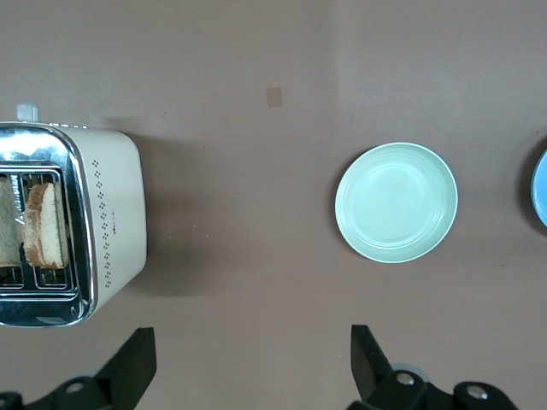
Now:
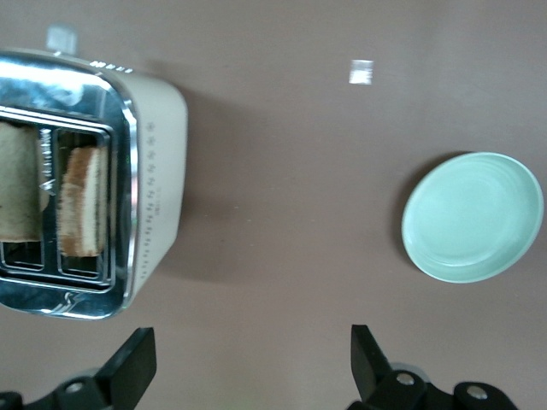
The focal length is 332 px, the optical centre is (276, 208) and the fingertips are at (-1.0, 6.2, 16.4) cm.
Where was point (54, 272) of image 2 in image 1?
[32, 287]
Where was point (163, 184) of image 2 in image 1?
[118, 208]
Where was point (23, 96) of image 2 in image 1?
out of view
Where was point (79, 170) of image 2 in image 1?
[37, 198]
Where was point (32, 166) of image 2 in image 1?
[9, 206]
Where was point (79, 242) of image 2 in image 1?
[41, 252]
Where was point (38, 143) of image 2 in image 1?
[11, 187]
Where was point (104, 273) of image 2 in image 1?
[72, 283]
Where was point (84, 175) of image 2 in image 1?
[40, 202]
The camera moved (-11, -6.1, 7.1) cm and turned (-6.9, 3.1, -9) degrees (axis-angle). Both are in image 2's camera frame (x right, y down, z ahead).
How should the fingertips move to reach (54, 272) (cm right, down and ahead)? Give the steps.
Same point in image 1: (32, 287)
Lens distortion: small
With the camera's turn undone = (32, 287) rotated by (6.9, -3.1, 9) degrees = (0, 207)
Shift in y = 207 − 272 = -65 px
Pixels from centre = 207 − 208 = -1 px
Depth = (focal length × move down − pixels from centre × move ahead) / shift = (332 × (-6.1) − (-1) × 7.1) / (-65) = (-2025.2 − (-7.1)) / (-65) = -2018.1 / (-65) = 31.0 cm
Right of the camera ≈ -20.9 cm
Down from the camera ≈ 6.0 cm
Offset = (right, down, depth) − fingertips = (-20.9, 6.0, 31.0) − (-1.0, 6.2, 16.4) = (-19.9, -0.2, 14.6) cm
Between the fingers? no
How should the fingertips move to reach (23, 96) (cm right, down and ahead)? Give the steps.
Same point in image 1: out of view, so can't triangulate
Depth ≈ 26.5 cm
Right of the camera ≈ -20.4 cm
Down from the camera ≈ -9.1 cm
Offset = (right, down, depth) − fingertips = (-20.4, -9.1, 26.5) − (-1.0, 6.2, 16.4) = (-19.4, -15.3, 10.1) cm
Between the fingers? no
